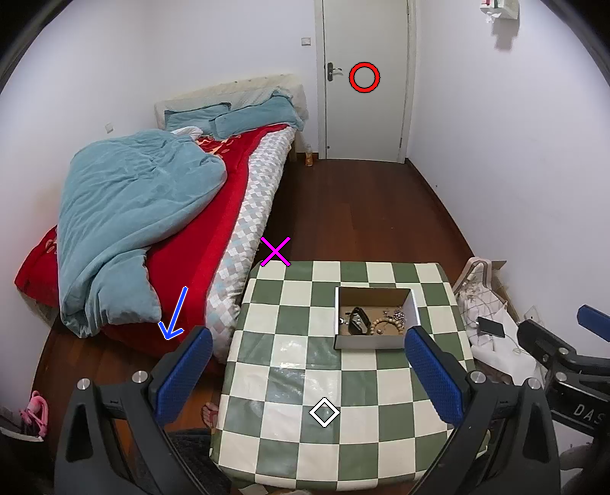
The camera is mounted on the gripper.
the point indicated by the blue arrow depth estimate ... 0.59 metres
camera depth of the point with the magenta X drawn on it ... 1.37 metres
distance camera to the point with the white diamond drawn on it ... 0.39 metres
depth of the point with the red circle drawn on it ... 1.66 metres
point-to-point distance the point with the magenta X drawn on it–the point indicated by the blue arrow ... 0.87 metres
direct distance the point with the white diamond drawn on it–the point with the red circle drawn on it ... 2.44 metres
